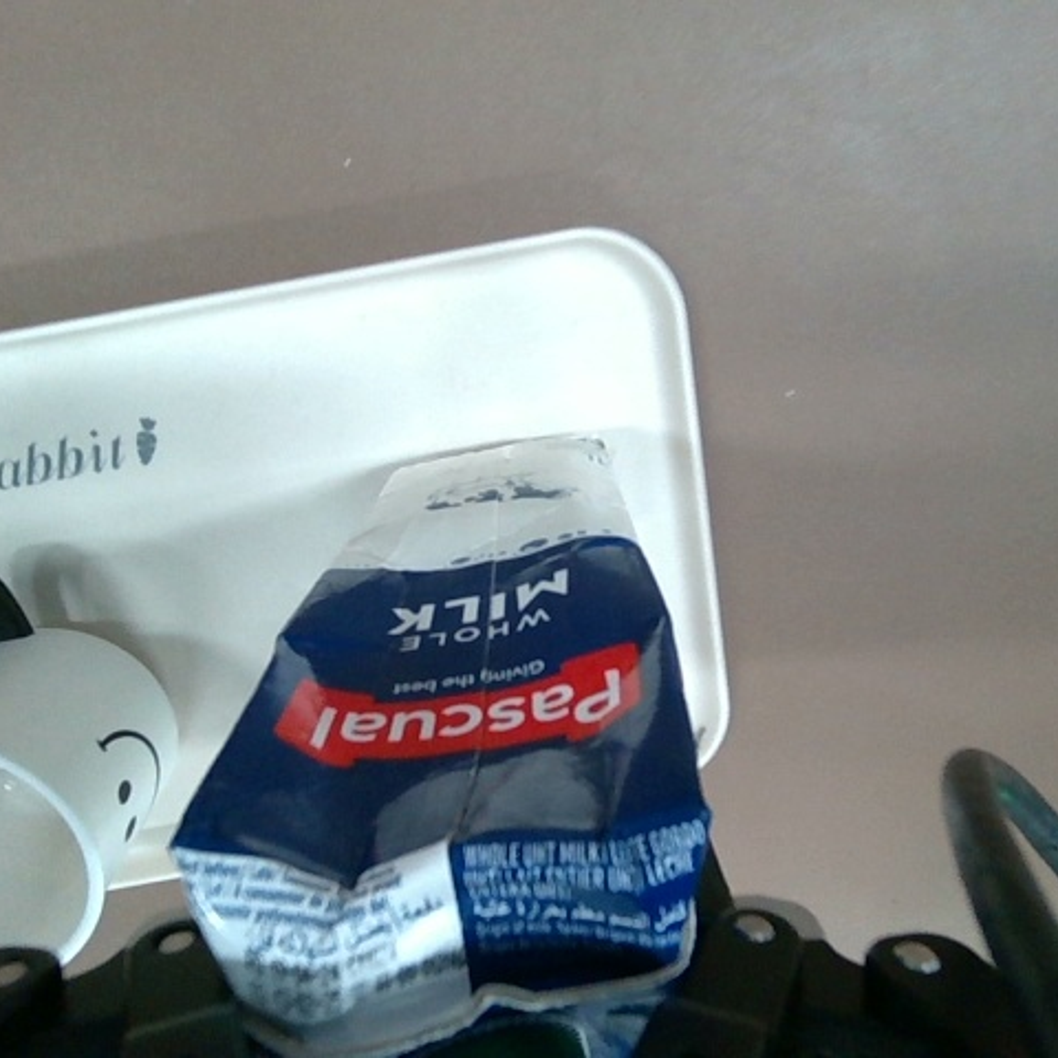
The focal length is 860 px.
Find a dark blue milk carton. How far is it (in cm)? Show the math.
Pixel: (463, 752)
Edge pixels: (223, 747), (695, 747)
Size in the image = 695 - 223 = 472 px
Actual size ≈ 7.0 cm
Depth = focal length · actual size / size in the image = 860 · 7.0 / 472 = 12.8 cm
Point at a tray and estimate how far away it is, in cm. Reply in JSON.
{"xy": [281, 419], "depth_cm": 30.3}
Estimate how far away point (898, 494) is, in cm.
32.9
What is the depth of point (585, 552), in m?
0.182
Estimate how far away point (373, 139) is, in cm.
27.9
